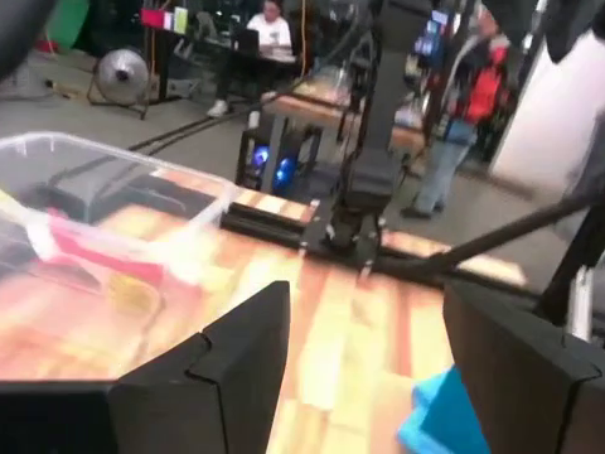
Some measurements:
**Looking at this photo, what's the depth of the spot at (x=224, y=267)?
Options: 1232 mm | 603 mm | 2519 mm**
603 mm

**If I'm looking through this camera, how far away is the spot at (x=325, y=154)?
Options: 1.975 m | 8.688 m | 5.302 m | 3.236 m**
3.236 m

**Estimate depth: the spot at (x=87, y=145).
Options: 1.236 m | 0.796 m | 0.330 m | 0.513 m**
0.513 m

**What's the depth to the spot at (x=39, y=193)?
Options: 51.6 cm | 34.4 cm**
51.6 cm

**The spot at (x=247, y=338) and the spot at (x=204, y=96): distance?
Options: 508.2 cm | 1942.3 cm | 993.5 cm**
508.2 cm

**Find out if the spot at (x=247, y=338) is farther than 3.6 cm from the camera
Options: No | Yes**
Yes

